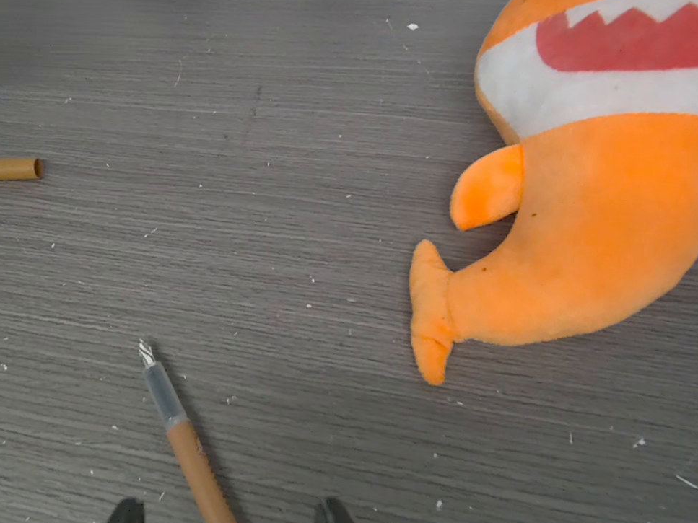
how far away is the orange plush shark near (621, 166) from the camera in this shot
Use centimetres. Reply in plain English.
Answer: Relative to the camera, the orange plush shark near (621, 166) sits at a depth of 22.9 centimetres.
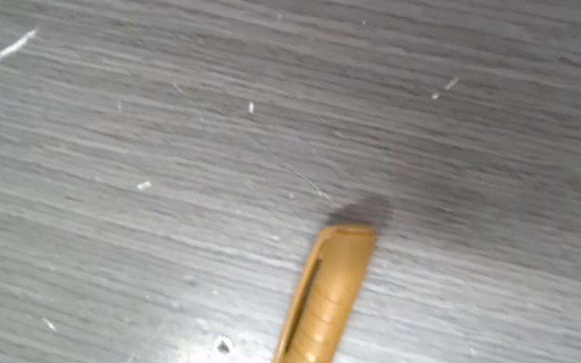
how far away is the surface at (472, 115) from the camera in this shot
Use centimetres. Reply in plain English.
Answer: Relative to the camera, the surface at (472, 115) sits at a depth of 13.4 centimetres.
